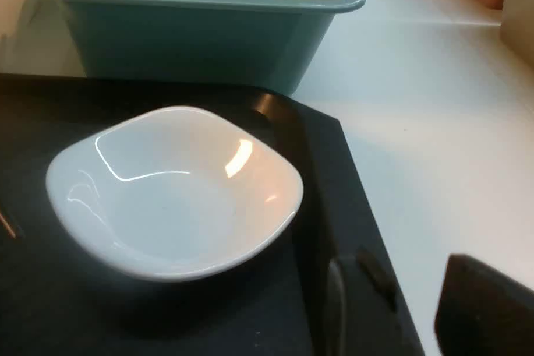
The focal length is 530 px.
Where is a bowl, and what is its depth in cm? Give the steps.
Position in the image: (174, 191)
Endpoints: (74, 239), (276, 152)
Size in the image = √((276 − 74)² + (239 − 152)²) = 220 px
Physical size ≈ 12.5 cm
Distance from the camera = focal length × physical size / size in the image = 530 × 12.5 / 220 = 30.1 cm
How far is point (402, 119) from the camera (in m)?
0.407
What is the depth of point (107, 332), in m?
0.250
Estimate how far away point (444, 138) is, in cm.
39.0
